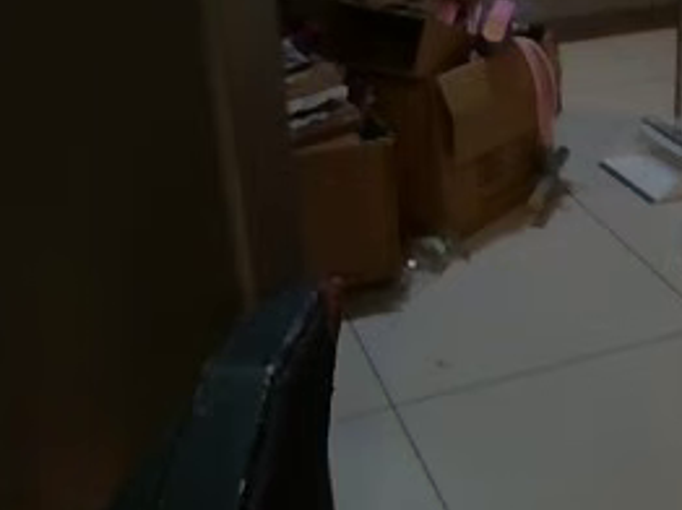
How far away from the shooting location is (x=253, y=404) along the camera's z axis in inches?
3.32

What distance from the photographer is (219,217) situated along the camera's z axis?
0.76 metres

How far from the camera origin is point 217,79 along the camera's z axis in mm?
722

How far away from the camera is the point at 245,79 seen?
737 mm

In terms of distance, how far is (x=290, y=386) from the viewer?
9.0cm

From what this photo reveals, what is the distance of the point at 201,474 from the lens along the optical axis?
0.08 meters

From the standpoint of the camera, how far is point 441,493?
1236 millimetres

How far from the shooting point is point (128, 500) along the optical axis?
0.08 meters

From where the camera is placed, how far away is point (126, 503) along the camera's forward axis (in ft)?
0.26
